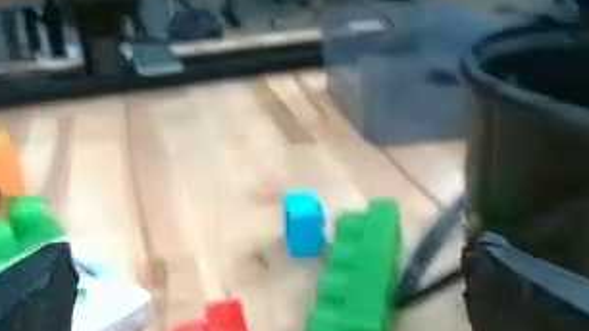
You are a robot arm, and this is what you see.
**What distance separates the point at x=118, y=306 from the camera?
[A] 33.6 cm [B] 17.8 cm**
[A] 33.6 cm

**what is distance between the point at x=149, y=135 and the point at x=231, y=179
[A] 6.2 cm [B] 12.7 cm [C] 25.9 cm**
[B] 12.7 cm

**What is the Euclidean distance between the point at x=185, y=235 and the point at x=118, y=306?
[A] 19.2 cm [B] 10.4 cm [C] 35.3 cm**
[B] 10.4 cm

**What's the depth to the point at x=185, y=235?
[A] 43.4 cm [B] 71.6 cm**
[A] 43.4 cm

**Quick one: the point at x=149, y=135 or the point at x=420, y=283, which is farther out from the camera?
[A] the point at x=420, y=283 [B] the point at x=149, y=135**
[B] the point at x=149, y=135

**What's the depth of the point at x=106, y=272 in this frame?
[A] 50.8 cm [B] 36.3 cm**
[B] 36.3 cm

